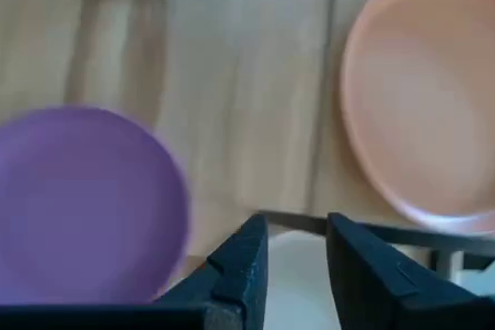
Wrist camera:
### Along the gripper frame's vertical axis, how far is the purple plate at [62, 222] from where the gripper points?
The gripper should go 4.1 in down.

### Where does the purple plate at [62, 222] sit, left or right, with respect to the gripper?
I'd say left.

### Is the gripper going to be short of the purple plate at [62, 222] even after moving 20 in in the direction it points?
No.

